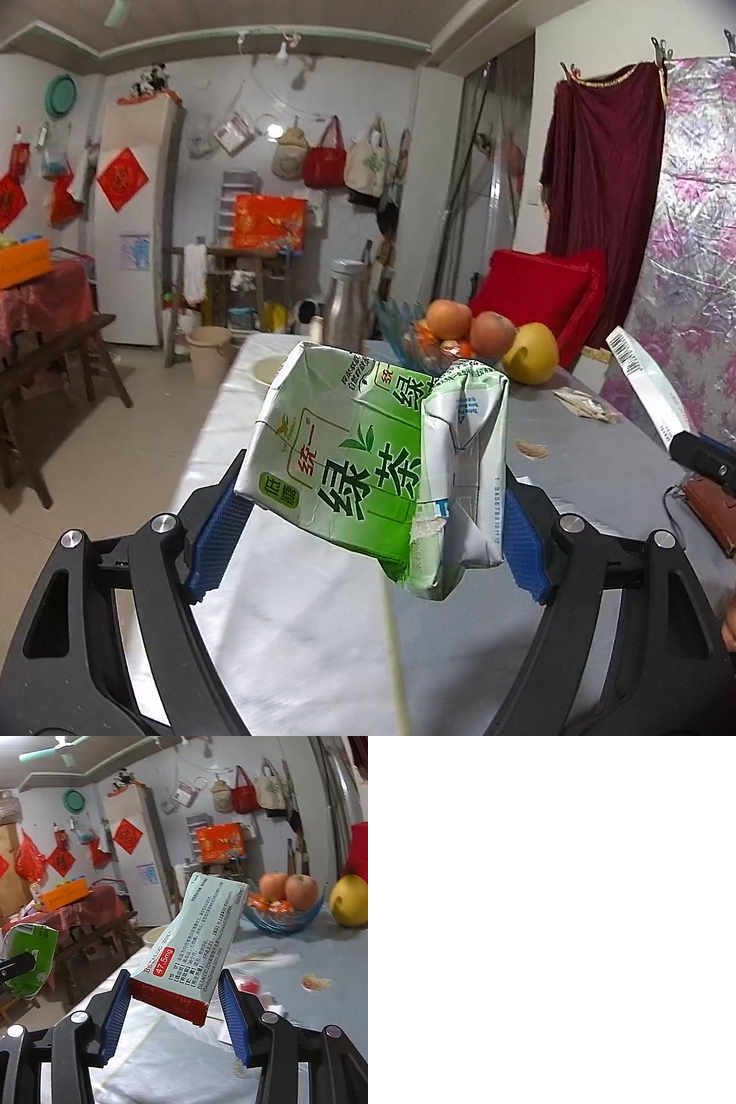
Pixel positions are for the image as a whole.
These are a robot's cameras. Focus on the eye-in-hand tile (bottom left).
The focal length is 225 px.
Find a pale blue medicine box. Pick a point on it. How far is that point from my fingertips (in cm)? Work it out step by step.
Where the fingertips would meet: at (178, 980), depth ~ 12.9 cm
Pale blue medicine box: at (193, 947), depth ~ 12.2 cm
Ahead = object depth - fingertip depth = 12.2 - 12.9 = -0.7 cm
Right of the fingertips ~ 0.8 cm
Down from the fingertips ~ -2.0 cm
Distance = sqrt(ahead**2 + right**2 + down**2) = sqrt((-0.7)**2 + 0.8**2 + (-2.0)**2) = 2.3 cm
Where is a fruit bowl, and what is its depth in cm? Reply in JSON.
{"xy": [280, 922], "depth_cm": 50.0}
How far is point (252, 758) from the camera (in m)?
1.856
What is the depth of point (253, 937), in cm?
56.1
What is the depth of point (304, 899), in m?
0.432
